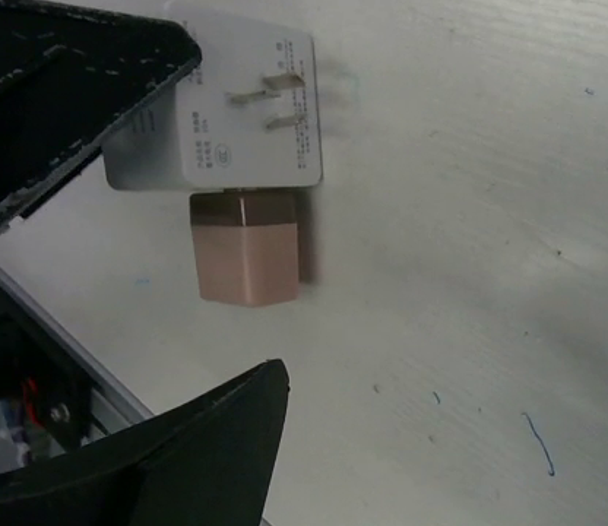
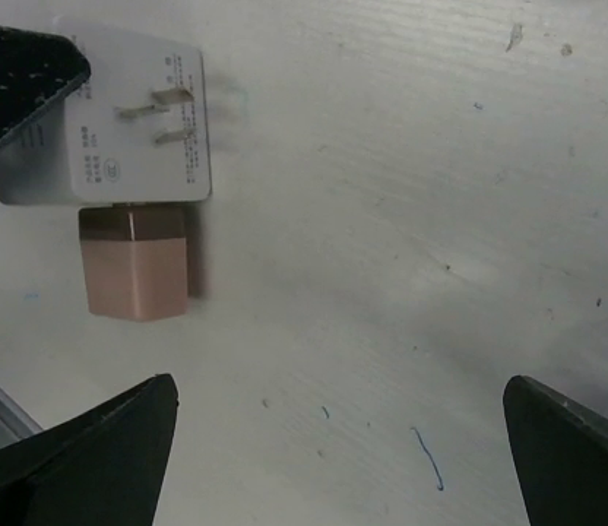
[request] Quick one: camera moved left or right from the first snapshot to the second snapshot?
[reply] Right.
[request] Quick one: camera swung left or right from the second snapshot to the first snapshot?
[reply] Left.
